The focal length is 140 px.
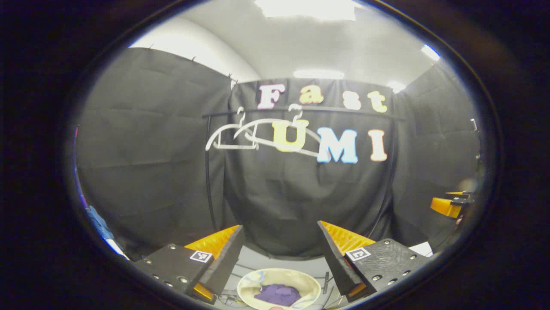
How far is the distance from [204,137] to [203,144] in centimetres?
6.8

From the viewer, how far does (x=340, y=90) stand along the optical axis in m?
1.145

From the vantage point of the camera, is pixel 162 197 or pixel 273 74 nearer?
pixel 162 197

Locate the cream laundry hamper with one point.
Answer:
(258,277)

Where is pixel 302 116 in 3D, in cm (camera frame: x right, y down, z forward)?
(24.8, -44.3, 122.0)

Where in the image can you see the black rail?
[344, 111]

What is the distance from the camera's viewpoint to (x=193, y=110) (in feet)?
3.308

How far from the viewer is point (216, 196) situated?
1131 millimetres

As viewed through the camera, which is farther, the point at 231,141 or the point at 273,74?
the point at 273,74

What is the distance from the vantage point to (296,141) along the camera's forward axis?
3.871ft

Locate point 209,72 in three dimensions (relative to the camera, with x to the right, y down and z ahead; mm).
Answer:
(-770, -1130, 1163)

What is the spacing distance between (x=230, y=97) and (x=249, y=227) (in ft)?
5.319

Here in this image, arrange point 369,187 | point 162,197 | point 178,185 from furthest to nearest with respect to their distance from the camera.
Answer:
point 369,187 > point 178,185 > point 162,197

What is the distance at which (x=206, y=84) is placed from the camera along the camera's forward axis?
114.7 centimetres

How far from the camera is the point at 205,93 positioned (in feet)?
3.721

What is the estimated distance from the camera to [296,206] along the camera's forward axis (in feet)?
3.439

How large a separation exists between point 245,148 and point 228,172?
30.8 centimetres

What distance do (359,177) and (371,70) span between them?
3055 millimetres

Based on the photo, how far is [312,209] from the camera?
1.013 m

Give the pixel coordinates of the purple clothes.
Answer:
[278,294]
